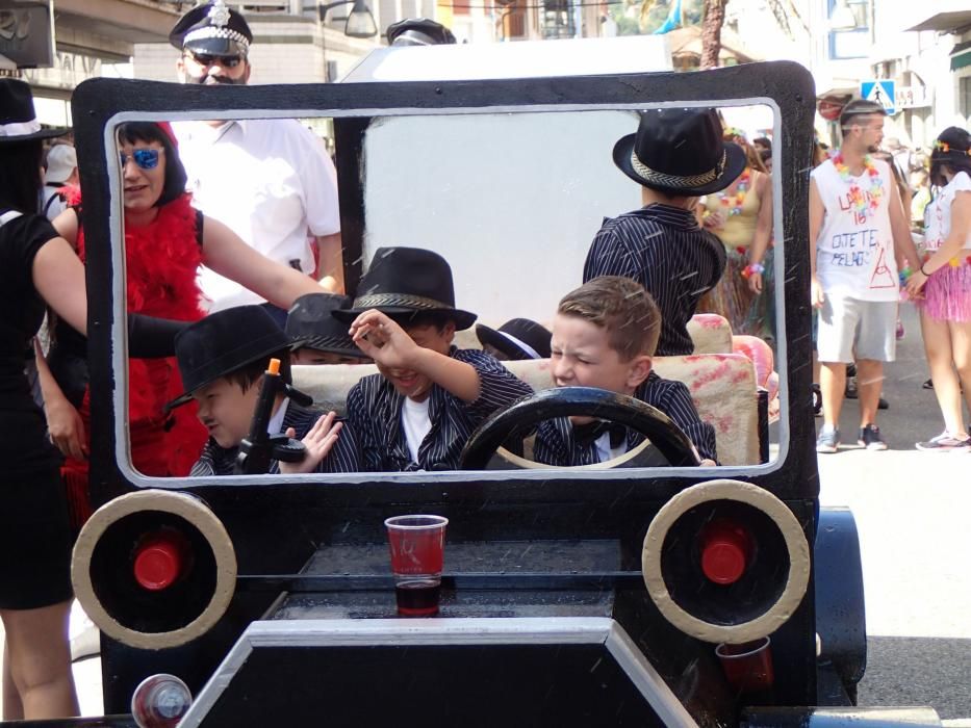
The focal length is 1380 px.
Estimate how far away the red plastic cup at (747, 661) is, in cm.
228.7
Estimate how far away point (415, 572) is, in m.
2.004
